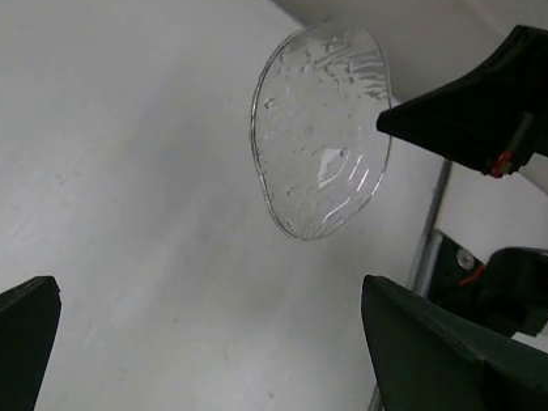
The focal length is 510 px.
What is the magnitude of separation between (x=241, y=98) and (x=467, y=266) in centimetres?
37.1

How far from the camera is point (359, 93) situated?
14.42 inches

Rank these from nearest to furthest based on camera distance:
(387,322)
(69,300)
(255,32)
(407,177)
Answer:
(387,322)
(69,300)
(255,32)
(407,177)

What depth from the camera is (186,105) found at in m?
0.571

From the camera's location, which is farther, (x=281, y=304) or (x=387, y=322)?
(x=281, y=304)

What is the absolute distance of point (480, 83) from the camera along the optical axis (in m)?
0.363

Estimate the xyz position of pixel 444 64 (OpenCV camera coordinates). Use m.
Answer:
(0.233, -0.193, 0.739)

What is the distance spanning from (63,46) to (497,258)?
515 mm

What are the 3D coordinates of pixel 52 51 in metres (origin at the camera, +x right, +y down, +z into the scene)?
(-0.226, -0.157, 0.510)

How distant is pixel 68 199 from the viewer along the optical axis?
1.533 feet

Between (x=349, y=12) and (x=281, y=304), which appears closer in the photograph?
(x=281, y=304)

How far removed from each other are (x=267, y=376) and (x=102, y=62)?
370 mm

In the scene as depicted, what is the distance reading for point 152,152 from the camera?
529 millimetres

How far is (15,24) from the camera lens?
499 millimetres

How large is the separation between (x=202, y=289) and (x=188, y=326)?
4.0 cm

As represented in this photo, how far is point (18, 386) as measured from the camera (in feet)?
0.383

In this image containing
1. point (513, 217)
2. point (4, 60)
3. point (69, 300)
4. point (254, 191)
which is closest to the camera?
point (69, 300)

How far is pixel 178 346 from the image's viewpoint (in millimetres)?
474

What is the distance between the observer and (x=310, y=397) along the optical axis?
0.528 meters

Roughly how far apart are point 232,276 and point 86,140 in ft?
0.659

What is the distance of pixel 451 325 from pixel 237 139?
503 millimetres

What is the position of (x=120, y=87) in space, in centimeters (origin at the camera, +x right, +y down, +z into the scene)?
(-16.3, -12.5, 53.6)

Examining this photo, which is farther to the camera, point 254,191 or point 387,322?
point 254,191
